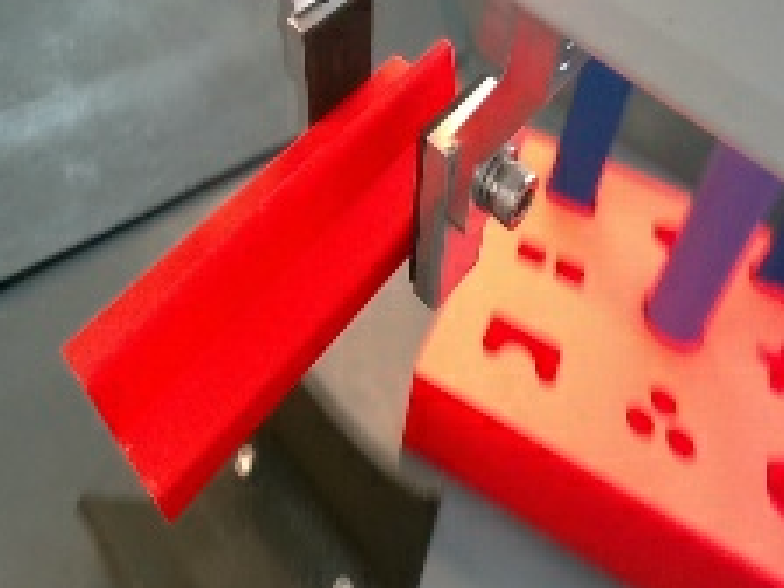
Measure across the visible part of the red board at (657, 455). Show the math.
Physical span ~ 18.5 cm
Edge pixels: (593, 558), (760, 291)
Apparent span = sqrt((760 - 593)**2 + (558 - 291)**2) = 315 px
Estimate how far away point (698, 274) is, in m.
0.290
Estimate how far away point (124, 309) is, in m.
0.112
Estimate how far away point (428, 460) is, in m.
0.312
